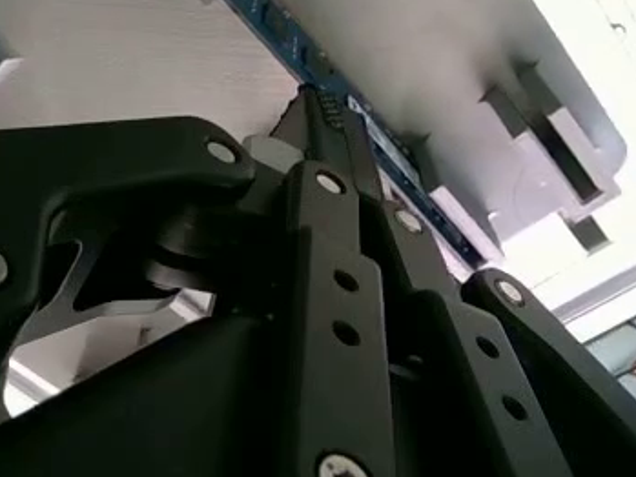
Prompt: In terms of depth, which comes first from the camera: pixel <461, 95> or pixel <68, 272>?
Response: Pixel <68, 272>

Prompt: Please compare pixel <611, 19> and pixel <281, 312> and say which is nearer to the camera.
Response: Pixel <281, 312>

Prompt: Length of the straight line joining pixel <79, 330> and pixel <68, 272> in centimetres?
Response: 16.2 cm

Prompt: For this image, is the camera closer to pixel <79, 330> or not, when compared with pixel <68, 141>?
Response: No

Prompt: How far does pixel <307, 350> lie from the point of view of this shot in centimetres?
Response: 8.1 cm

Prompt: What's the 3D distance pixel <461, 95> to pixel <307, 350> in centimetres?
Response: 14.0 cm

